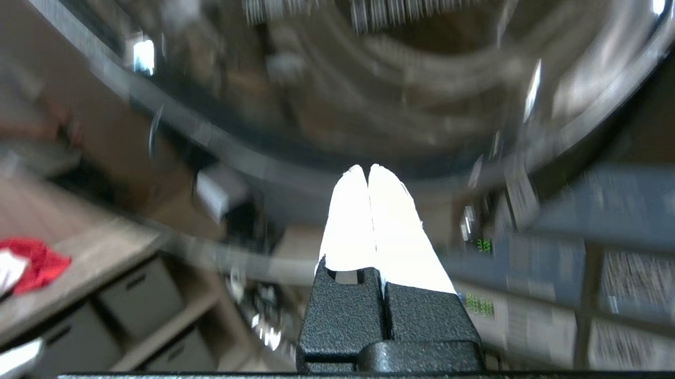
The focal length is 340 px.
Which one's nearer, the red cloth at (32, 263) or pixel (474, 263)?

It looks like pixel (474, 263) is nearer.

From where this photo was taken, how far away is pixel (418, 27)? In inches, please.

17.9 in from the camera.

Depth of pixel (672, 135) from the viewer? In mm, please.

That's 323 mm.

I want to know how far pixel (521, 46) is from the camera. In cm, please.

Close to 40.0 cm.

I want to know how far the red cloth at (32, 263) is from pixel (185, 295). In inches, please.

About 23.7 in, straight-line.

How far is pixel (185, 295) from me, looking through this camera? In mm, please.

It's about 1651 mm away.

